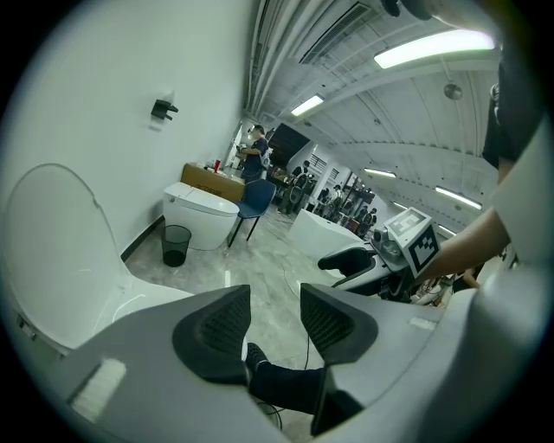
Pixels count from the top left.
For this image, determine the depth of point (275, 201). Approx. 4272 millimeters.
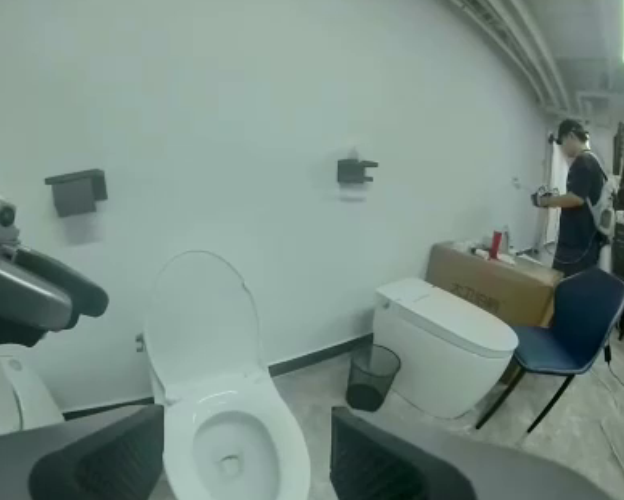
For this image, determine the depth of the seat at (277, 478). Approx. 412 millimeters.
